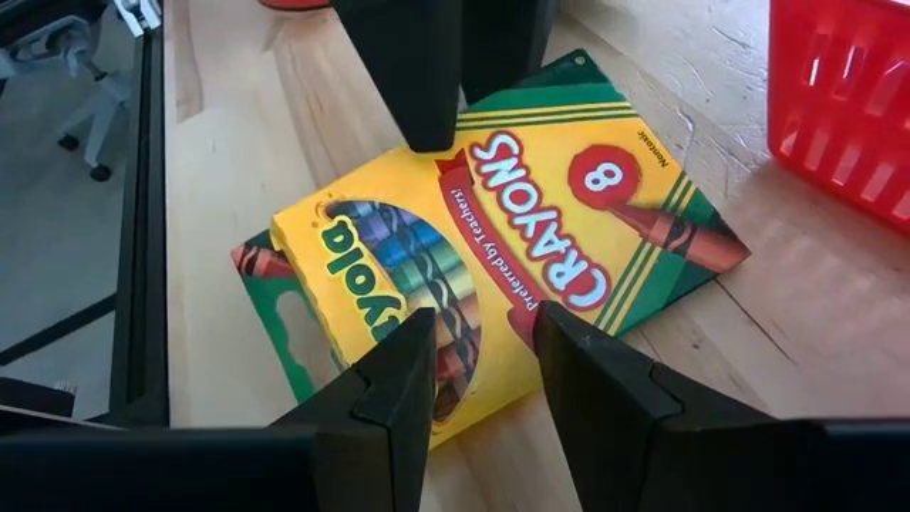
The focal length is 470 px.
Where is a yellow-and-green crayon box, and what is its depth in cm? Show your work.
Pixel: (558, 212)
Endpoints: (332, 343), (668, 154)
Size in the image = √((668 − 332)² + (343 − 154)²) = 386 px
Actual size ≈ 9.3 cm
Distance = focal length × actual size / size in the image = 470 × 9.3 / 386 = 11.3 cm
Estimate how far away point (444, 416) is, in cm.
9.8
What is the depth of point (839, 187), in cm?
10.6
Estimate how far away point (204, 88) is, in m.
0.189
